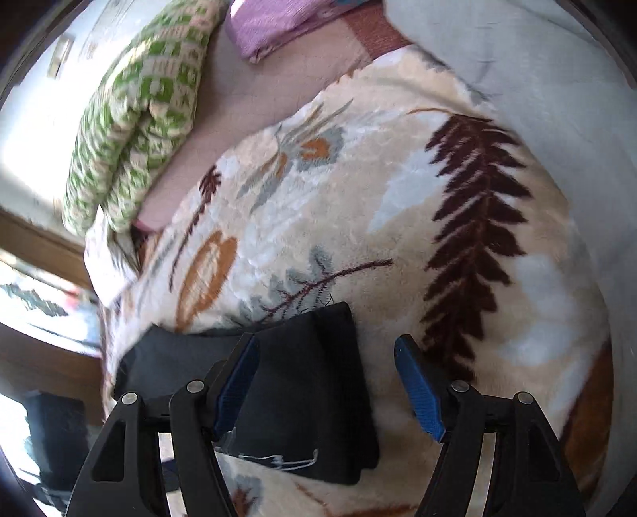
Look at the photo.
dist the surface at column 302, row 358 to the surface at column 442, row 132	173mm.
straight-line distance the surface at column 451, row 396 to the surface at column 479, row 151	139mm.
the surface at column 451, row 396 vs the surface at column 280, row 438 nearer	The surface at column 451, row 396.
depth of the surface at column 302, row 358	126mm.
